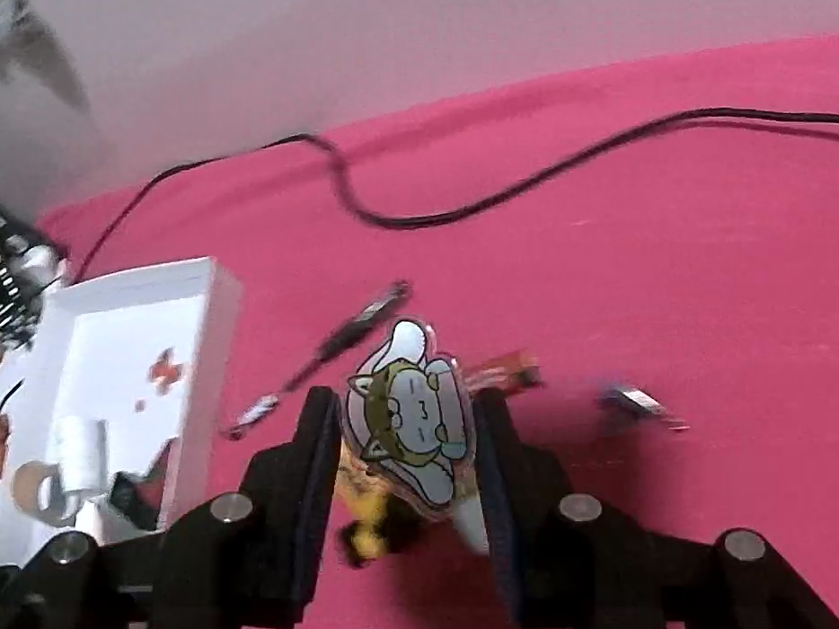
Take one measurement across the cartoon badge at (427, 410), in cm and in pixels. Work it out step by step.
Actual size: about 2.9 cm
Endpoints: (376, 472), (458, 373)
Size in the image = sqrt((458 - 376)^2 + (472 - 373)^2) = 129 px
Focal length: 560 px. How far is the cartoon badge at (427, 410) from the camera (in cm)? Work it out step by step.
Distance from the camera = focal length * actual size / size in the image = 560 * 2.9 / 129 = 12.6 cm
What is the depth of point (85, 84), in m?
0.410
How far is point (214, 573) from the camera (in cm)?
6.2
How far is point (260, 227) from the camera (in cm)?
40.5
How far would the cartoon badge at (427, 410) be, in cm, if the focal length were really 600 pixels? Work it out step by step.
Distance from the camera = focal length * actual size / size in the image = 600 * 2.9 / 129 = 13.5 cm
